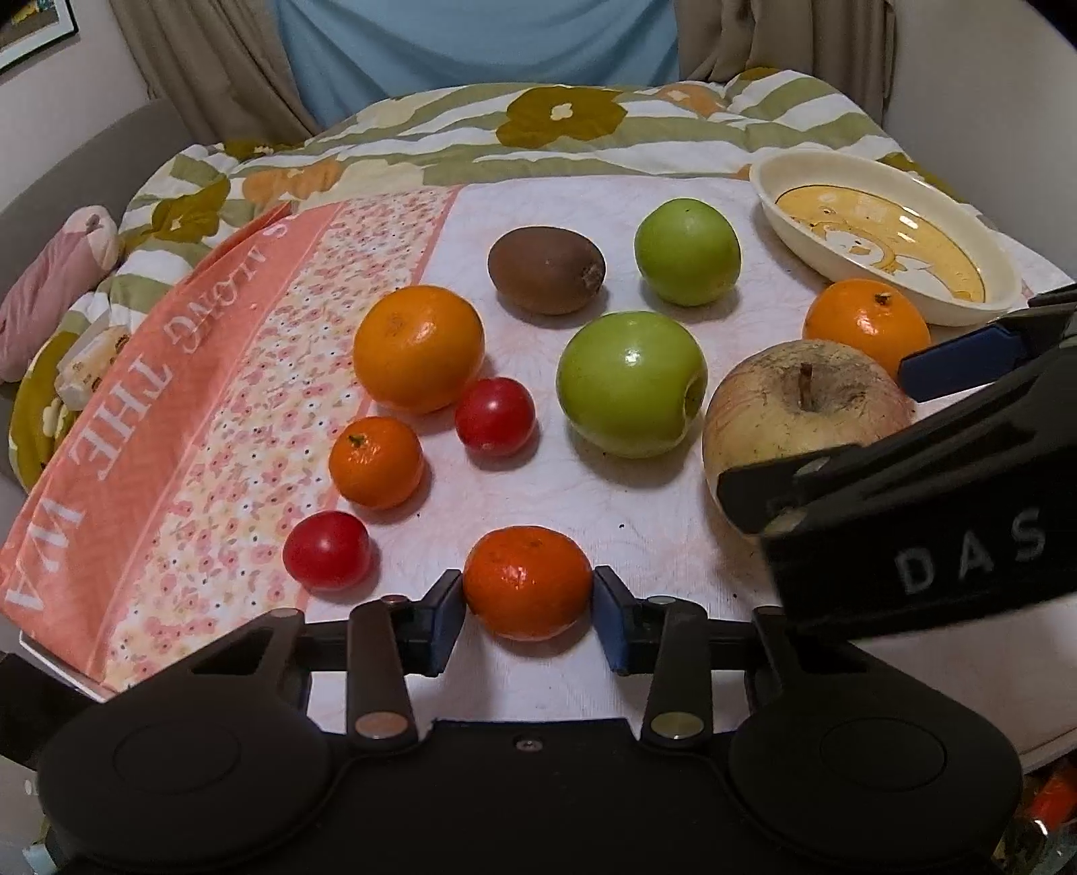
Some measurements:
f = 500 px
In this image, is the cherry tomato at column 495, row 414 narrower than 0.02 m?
no

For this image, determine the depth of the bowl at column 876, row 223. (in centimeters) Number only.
26.2

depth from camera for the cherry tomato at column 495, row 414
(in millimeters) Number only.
186

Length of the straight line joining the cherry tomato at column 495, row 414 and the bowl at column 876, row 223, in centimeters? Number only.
31.2

